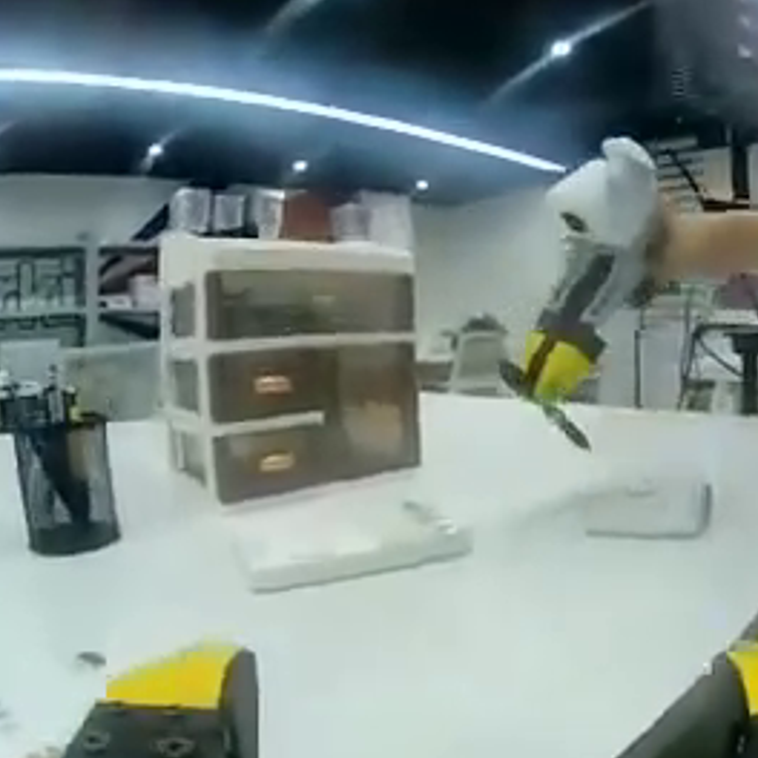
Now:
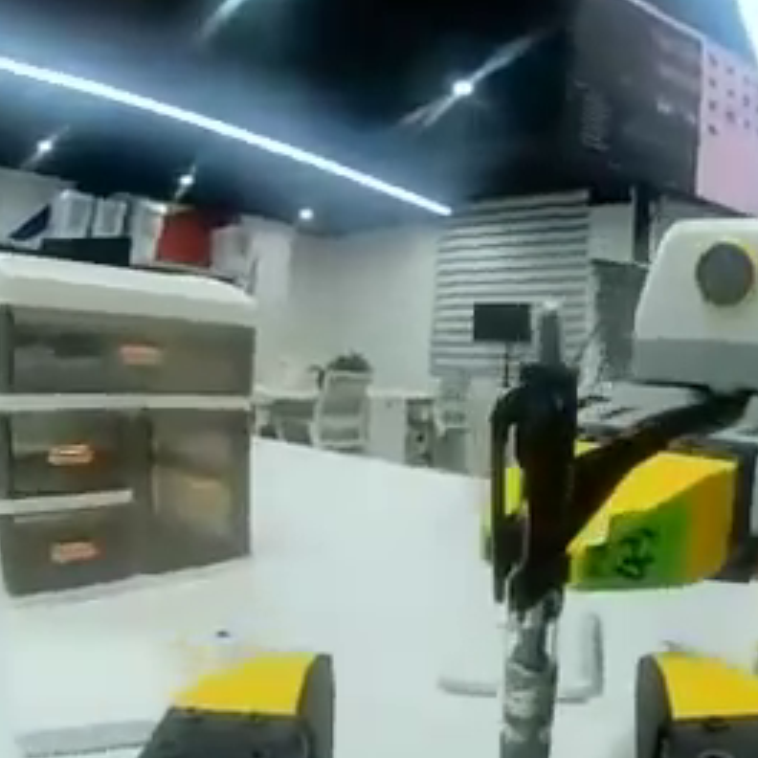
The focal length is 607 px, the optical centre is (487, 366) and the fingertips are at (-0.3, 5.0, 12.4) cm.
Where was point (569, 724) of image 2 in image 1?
[684, 551]
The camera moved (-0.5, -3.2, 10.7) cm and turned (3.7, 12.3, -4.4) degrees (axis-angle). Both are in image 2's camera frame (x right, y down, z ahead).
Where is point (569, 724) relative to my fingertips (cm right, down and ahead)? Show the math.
In image 1: (684, 551)
Lens distortion: too large to triangulate
Estimated depth: about 26.7 cm
Right of the camera: about 4.2 cm
Down from the camera: about 18.1 cm
Offset = (right, down, depth) - fingertips = (4.2, 18.1, 26.7) - (-0.3, 5.0, 12.4) = (4.5, 13.1, 14.3) cm
Between the fingers? no
